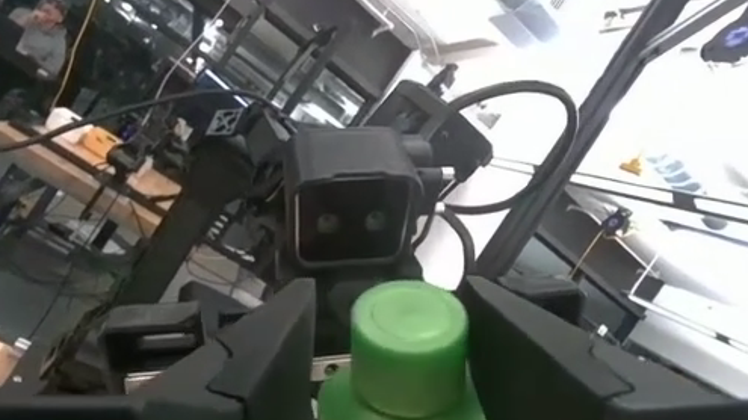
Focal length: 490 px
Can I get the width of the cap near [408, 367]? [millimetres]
21 mm
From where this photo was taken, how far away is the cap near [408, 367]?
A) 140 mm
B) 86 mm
B) 86 mm
